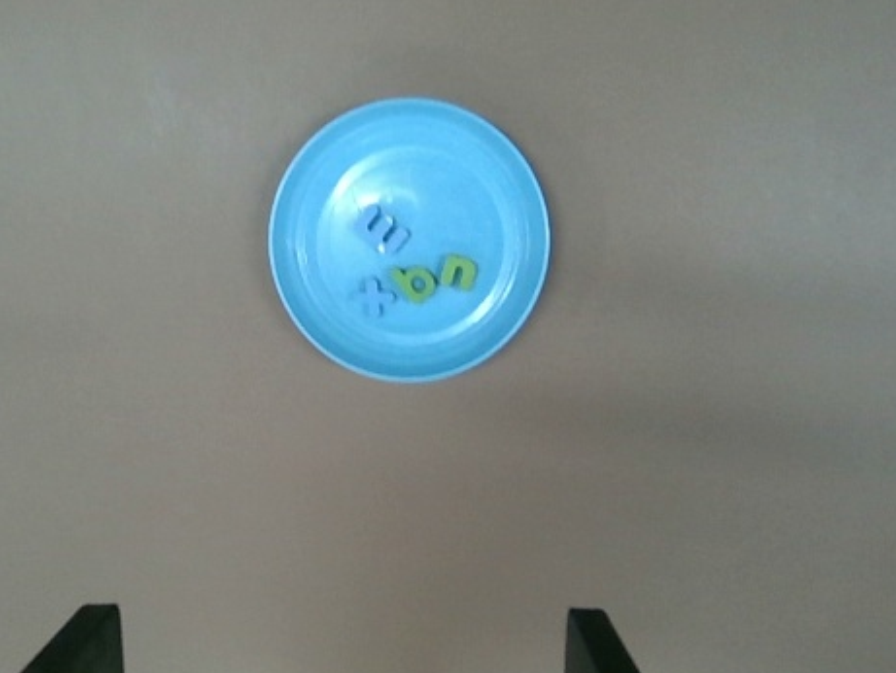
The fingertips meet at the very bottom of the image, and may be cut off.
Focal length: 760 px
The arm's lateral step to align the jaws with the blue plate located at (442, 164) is 5 cm right.
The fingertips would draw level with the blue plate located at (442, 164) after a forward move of 40 cm.
